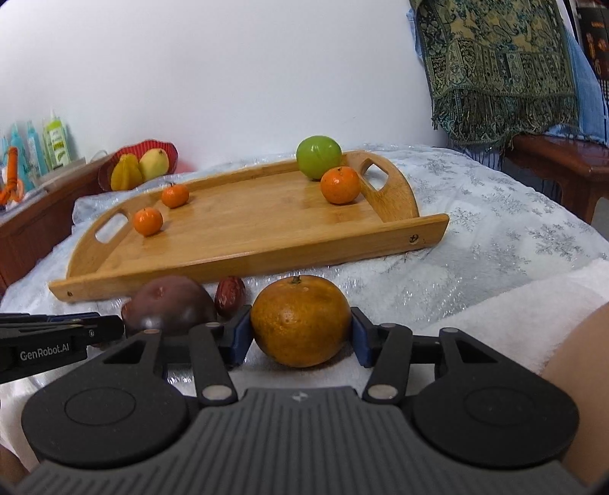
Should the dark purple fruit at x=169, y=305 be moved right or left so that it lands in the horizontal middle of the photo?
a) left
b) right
b) right
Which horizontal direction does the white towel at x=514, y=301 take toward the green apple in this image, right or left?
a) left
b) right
a) left
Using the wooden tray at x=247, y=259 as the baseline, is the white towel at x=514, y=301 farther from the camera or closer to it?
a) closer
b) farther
a) closer
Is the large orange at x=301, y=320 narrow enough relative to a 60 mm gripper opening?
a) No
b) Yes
b) Yes
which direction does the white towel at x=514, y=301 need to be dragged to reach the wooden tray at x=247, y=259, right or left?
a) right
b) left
b) left
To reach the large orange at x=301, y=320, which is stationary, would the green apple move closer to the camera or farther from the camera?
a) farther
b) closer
b) closer
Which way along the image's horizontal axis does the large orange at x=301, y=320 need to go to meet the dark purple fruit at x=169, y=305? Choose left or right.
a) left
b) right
a) left
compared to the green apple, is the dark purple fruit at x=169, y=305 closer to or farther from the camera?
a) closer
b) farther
a) closer
